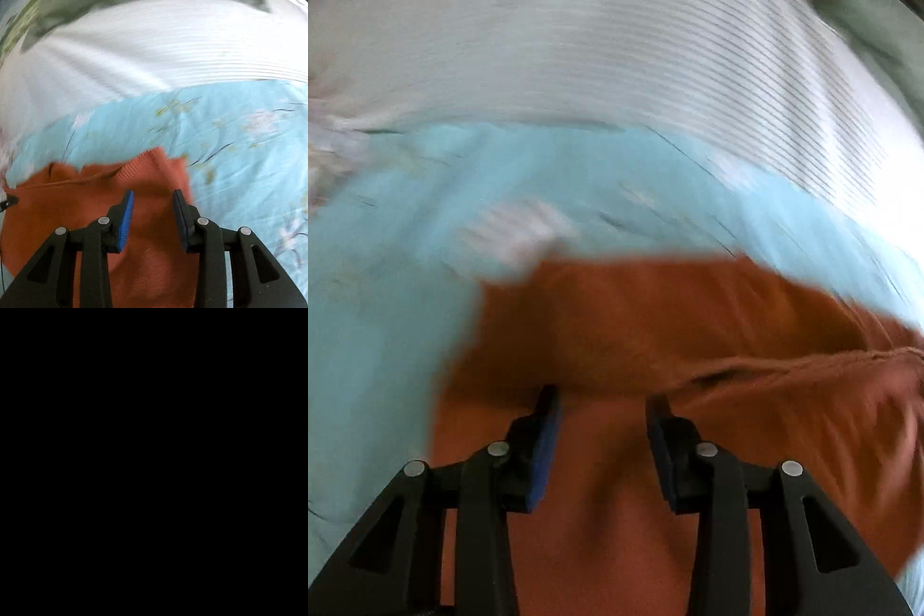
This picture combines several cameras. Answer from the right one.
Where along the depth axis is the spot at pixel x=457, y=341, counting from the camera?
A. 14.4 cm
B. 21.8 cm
A
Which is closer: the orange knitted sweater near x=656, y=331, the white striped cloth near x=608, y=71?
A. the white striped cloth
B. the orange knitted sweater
B
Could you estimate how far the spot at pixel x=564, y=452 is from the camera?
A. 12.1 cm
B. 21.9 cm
A
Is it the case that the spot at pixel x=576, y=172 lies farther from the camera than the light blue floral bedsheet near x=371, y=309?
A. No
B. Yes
B
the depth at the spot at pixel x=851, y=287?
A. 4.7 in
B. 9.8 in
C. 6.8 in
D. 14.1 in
B
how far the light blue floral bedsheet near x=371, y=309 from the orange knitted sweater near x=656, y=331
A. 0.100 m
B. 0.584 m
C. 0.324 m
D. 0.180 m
D
